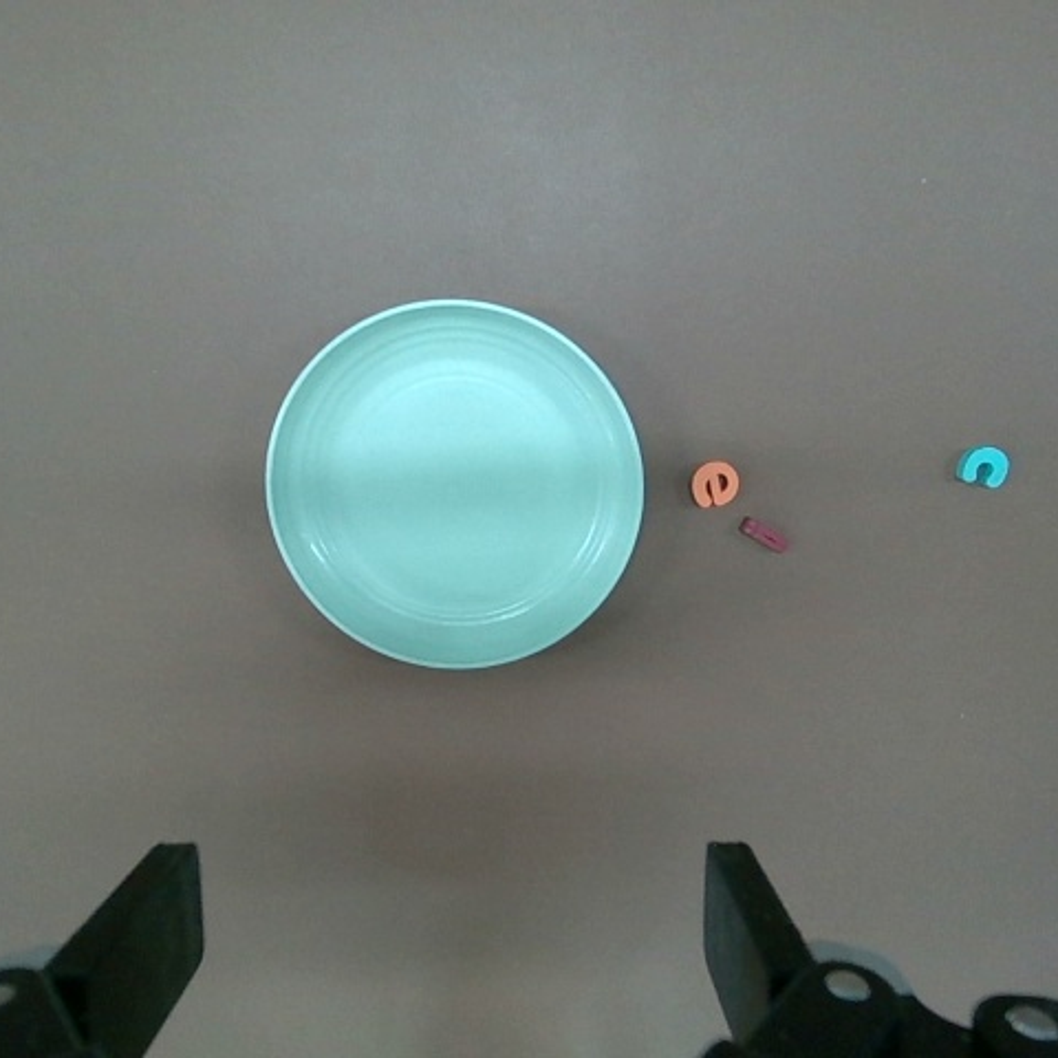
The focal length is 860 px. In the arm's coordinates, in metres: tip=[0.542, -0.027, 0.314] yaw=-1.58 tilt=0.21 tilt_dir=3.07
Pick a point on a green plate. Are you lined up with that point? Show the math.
Green plate: at (455, 474)
Where the gripper would land: (496, 483)
Error right in the image ≈ -0.023 m
Error up in the image ≈ 0.005 m
Image right, in the arm's axes = (cos(yaw), sin(yaw)) = (cos(-1.58), sin(-1.58)) = (-0.009, -1.000)
Image up, in the arm's axes = (-sin(yaw), cos(yaw)) = (1.000, -0.009)
Move = error right * image right + error up * image up = -0.023 * (-0.009, -1.000) + 0.005 * (1.000, -0.009) = (0.005, 0.023) m
New position = tip + move = (0.542, -0.027) + (0.005, 0.023) = (0.547, -0.004) m
Length of the move = sqrt(0.005^2 + 0.023^2) = 0.024 m
Lined up (within 0.02 m)? 0.024 >= 0.02, so no
